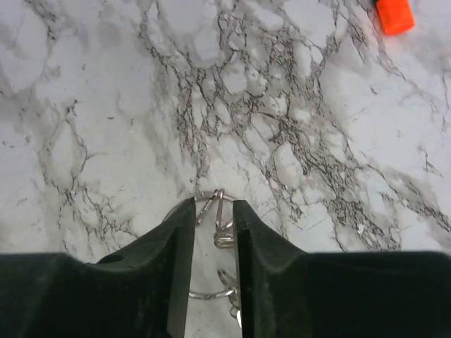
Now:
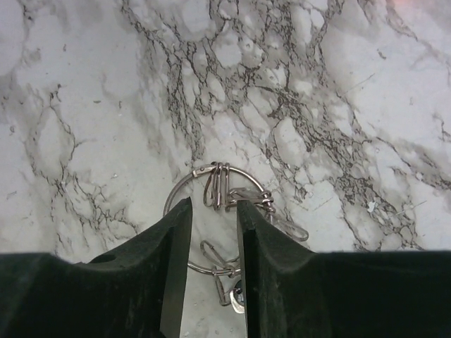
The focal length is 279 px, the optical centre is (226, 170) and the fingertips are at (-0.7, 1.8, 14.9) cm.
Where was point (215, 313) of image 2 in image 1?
[211, 325]
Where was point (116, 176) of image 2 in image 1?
[124, 189]
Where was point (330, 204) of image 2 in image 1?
[323, 225]
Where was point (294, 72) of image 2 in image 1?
[295, 101]
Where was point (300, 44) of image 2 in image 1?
[301, 77]
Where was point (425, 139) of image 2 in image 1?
[411, 168]
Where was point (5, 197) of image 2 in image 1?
[15, 203]
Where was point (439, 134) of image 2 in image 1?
[423, 164]
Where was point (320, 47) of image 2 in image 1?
[319, 80]
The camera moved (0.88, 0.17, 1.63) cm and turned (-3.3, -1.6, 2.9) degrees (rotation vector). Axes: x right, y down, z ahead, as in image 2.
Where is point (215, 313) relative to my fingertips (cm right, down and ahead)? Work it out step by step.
Same point in image 1: (211, 325)
Lens distortion: small
Without the rotation = (211, 325) rotated by (3.3, 1.6, -2.9) degrees = (226, 305)
Parallax in x = 226 − 215 = 11 px
Pixels from centre = 226 − 226 = 0 px
Depth = (focal length × move right − pixels from centre × move ahead) ÷ parallax = (279 × 0.88 − 0 × 1.63) ÷ 11 = (245.52 − 0) ÷ 11 = 245.52 ÷ 11 = 22.3 cm
Right of the camera ≈ -0.9 cm
Down from the camera ≈ 11.6 cm
From the fingertips = (right, down, depth) − fingertips = (-0.9, 11.6, 22.3) − (-0.7, 1.8, 14.9) = (-0.2, 9.8, 7.4) cm
Between the fingers? no
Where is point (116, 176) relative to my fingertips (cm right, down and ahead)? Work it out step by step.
Same point in image 1: (124, 189)
Lens distortion: small
Without the rotation = (124, 189) rotated by (3.3, 1.6, -2.9) degrees = (134, 178)
Parallax in x = 134 − 116 = 18 px
Pixels from centre = 134 − 226 = -92 px
Depth = (focal length × move right − pixels from centre × move ahead) ÷ parallax = (279 × 0.88 − (-92) × 1.63) ÷ 18 = (245.52 − (-149.96)) ÷ 18 = 395.48 ÷ 18 = 22.0 cm
Right of the camera = (x − centre x) × depth ÷ focal length = (116 − 226) × 22.0 ÷ 279 = -8.7 cm
Down from the camera = (y − centre y) × depth ÷ focal length = (176 − 170) × 22.0 ÷ 279 = 0.5 cm
From the fingertips = (right, down, depth) − fingertips = (-8.7, 0.5, 22.0) − (-0.7, 1.8, 14.9) = (-8.0, -1.3, 7.1) cm
Between the fingers? no
